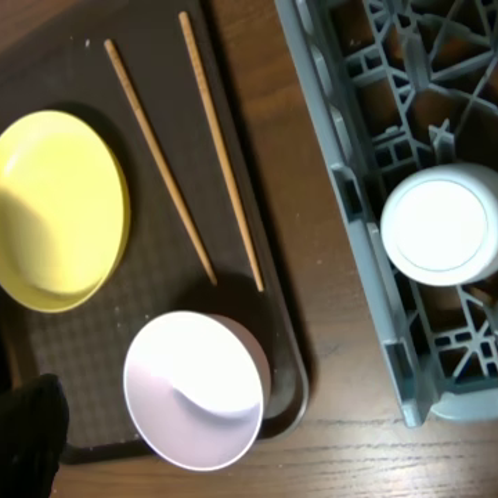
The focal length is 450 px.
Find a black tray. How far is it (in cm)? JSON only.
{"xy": [51, 74], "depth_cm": 42.8}
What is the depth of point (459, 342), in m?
0.29
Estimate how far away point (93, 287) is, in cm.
41.3
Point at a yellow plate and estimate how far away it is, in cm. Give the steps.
Location: (51, 192)
Endpoints: (53, 111), (53, 310)
Size in the image = 310 - 111 = 199 px
True size: about 18.4 cm
Depth = focal length * true size / size in the image = 450 * 18.4 / 199 = 41.6 cm
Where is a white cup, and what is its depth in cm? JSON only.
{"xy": [195, 365], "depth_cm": 37.7}
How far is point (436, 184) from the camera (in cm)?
21.2
